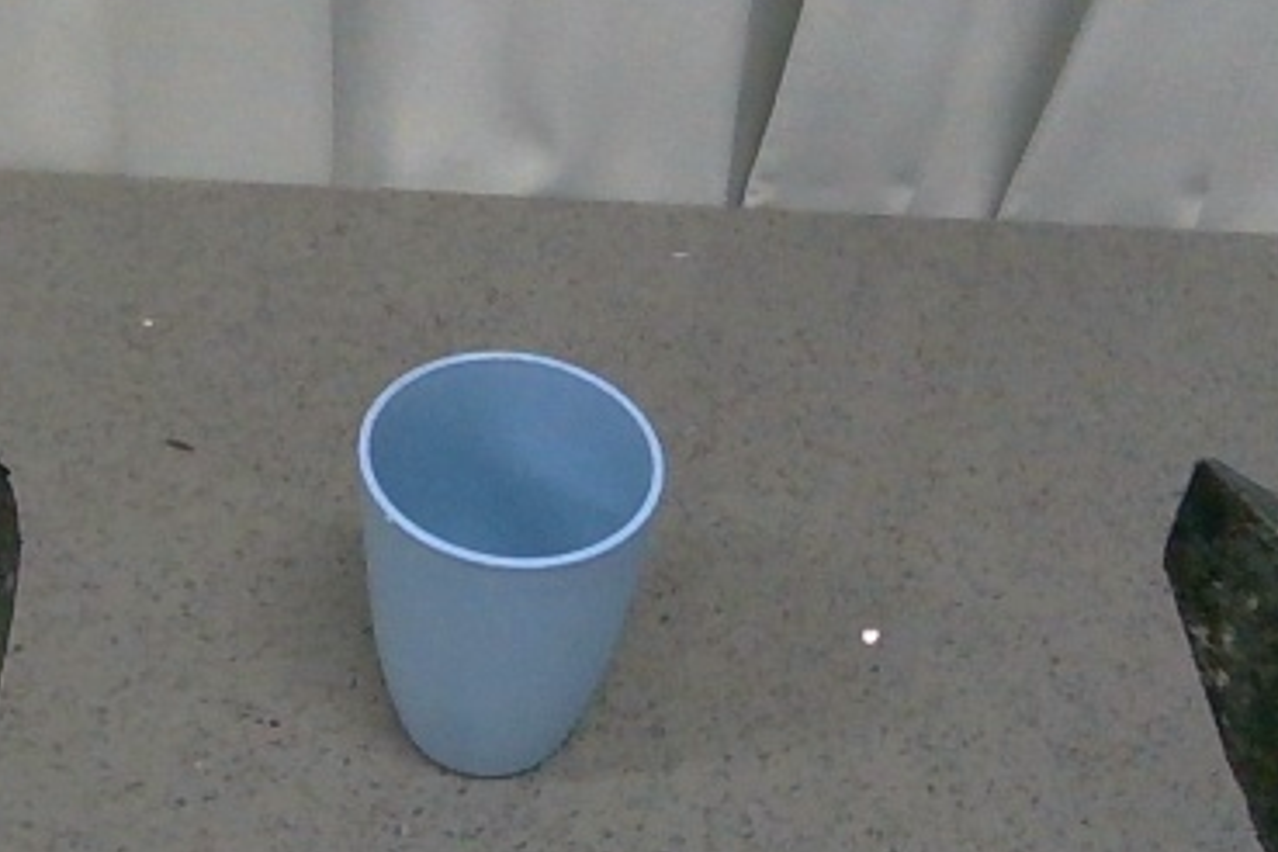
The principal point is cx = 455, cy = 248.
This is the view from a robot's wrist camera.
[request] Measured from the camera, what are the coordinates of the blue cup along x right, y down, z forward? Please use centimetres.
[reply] (1.7, 6.6, 41.1)
